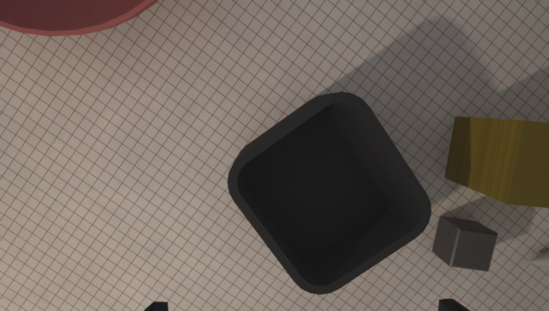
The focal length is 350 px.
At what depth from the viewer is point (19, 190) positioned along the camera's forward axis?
0.275 metres

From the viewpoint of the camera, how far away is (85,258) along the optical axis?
0.931 ft

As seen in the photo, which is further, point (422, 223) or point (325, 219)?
point (325, 219)

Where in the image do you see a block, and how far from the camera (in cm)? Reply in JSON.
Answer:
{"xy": [464, 243], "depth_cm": 25.6}

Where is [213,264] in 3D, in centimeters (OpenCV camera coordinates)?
(-5.0, 8.9, 28.6)

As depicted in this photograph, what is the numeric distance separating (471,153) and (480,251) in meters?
0.074

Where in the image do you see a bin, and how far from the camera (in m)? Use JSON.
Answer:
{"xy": [329, 192], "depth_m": 0.277}

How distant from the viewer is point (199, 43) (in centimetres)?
26.1

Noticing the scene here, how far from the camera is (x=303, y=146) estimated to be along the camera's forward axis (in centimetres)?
27.1

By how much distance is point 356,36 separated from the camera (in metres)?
0.263

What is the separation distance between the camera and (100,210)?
10.95 inches

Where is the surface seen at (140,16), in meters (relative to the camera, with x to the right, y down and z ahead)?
(-0.099, -0.102, 0.258)

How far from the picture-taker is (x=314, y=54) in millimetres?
264

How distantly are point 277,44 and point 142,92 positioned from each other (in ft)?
0.356

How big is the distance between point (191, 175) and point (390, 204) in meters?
0.159

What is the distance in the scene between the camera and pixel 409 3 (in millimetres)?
260

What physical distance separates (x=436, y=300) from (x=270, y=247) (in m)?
0.167

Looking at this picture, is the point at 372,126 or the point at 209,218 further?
the point at 209,218

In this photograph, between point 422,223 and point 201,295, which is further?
point 201,295
